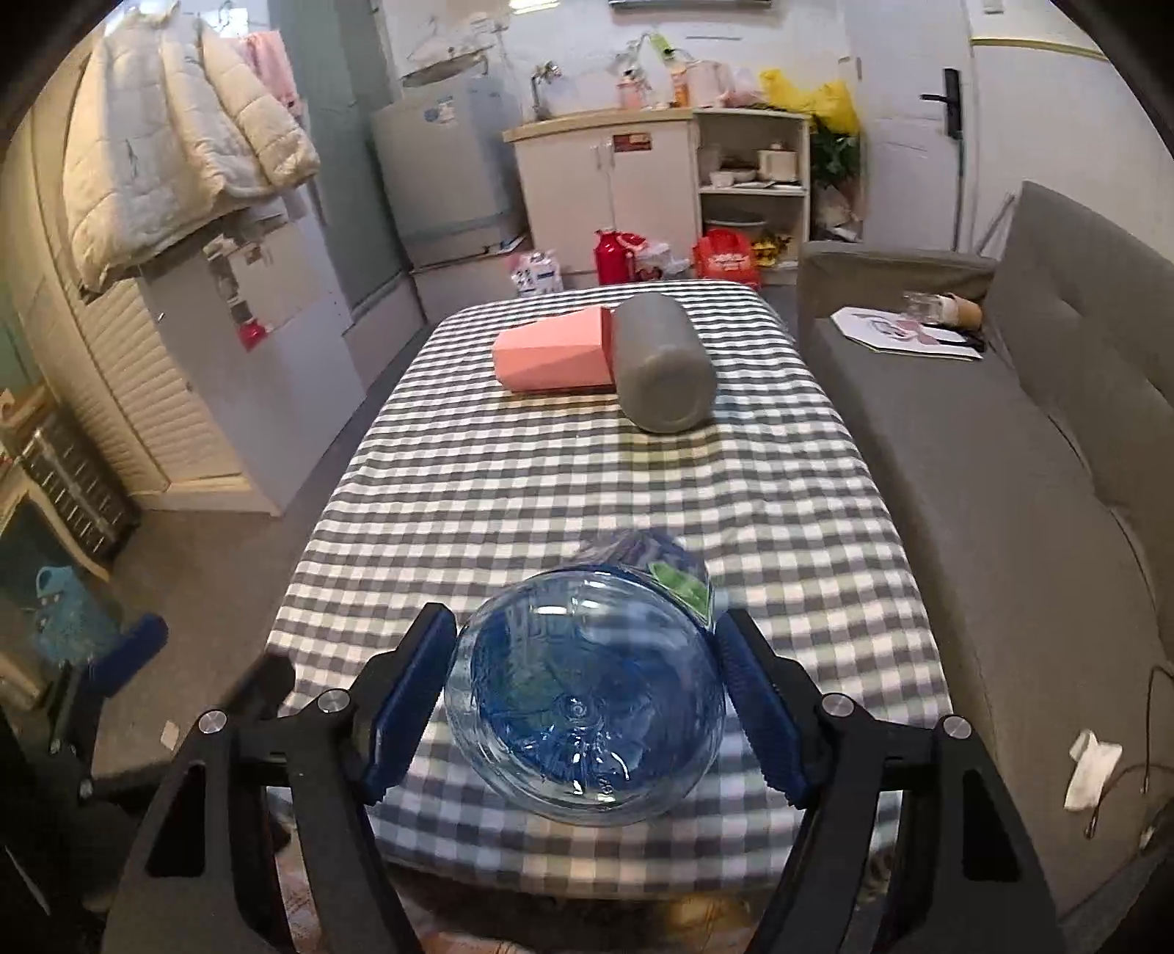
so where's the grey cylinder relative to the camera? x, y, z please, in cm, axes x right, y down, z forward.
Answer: [5.1, -7.3, 28.1]
